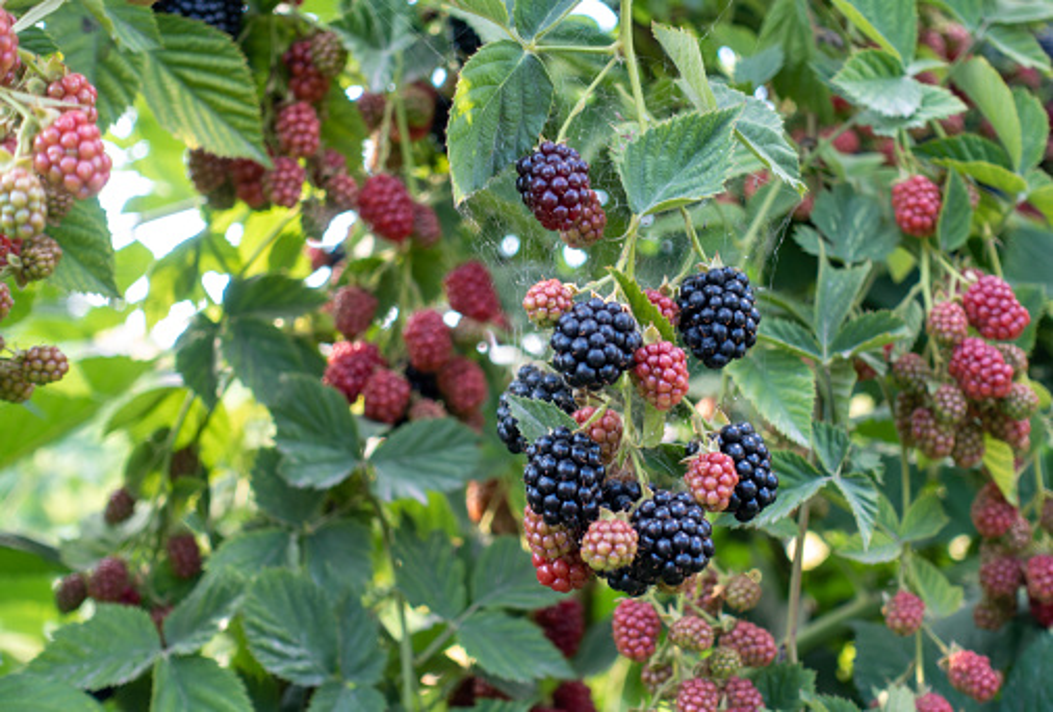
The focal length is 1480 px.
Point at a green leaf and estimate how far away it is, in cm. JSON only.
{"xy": [496, 113], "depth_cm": 39.1}
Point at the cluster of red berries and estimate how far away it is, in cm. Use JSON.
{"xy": [968, 377], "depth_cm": 45.3}
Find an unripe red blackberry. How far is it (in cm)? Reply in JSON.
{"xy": [71, 155], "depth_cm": 32.6}
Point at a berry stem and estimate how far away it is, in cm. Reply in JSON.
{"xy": [583, 100], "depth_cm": 38.2}
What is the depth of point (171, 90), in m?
0.482
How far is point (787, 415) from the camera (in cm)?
43.1
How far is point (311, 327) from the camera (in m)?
0.594
